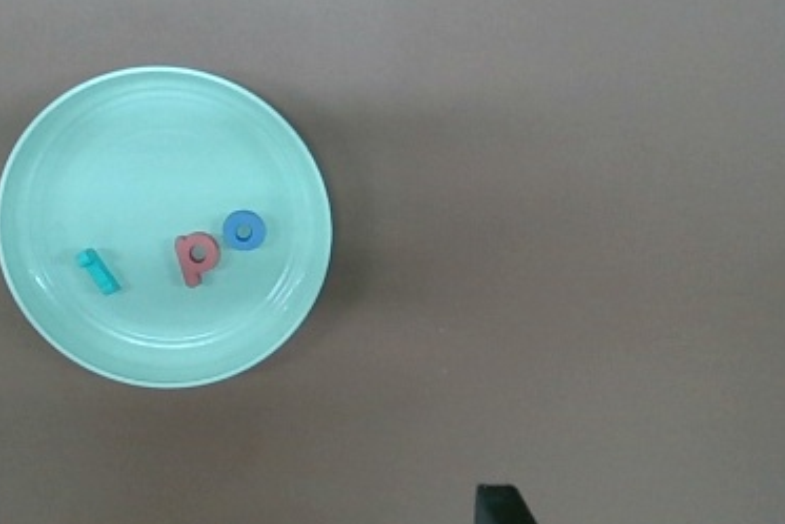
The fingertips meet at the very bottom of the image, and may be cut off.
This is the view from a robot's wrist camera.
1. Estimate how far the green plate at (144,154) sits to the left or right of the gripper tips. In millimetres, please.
left 77
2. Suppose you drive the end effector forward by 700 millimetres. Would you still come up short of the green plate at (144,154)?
nope
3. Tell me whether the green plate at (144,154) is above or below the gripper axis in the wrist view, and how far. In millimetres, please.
up 57
